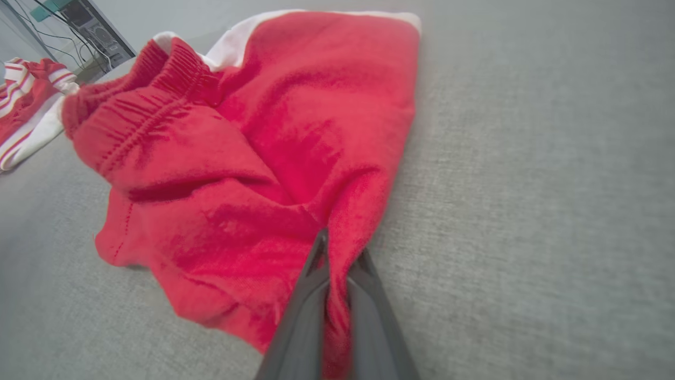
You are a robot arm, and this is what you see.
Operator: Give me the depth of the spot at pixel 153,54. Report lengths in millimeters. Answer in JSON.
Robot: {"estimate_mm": 135}
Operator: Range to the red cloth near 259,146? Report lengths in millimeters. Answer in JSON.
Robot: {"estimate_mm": 126}
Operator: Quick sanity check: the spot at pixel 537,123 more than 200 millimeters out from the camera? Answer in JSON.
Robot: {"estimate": false}
